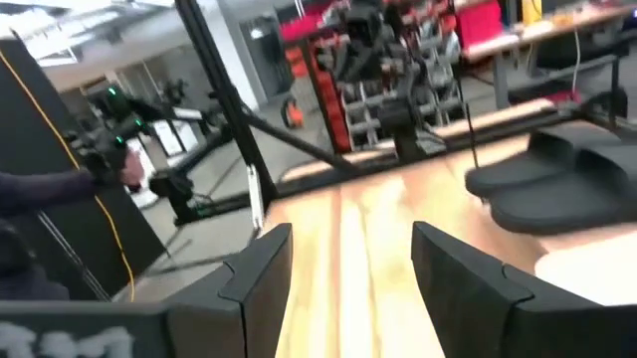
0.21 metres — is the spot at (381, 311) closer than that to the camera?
no
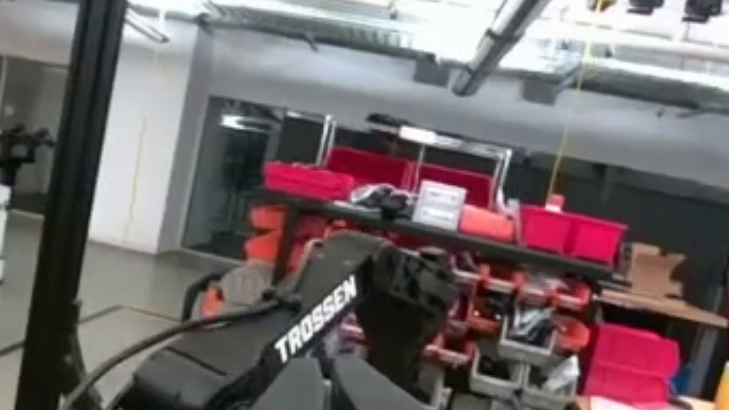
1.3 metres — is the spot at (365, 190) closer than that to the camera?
no
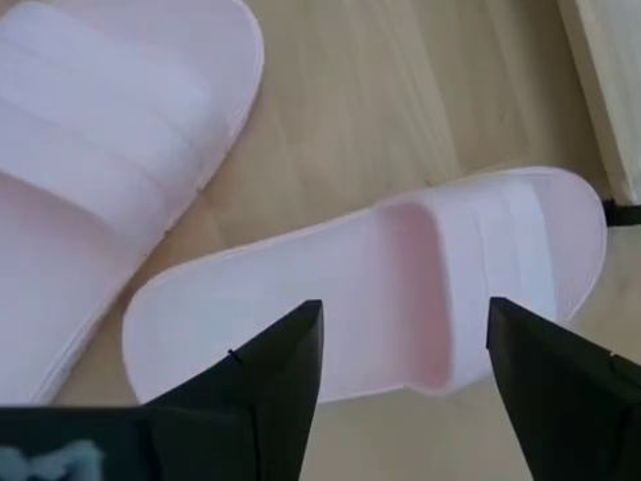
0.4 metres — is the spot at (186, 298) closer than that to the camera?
yes
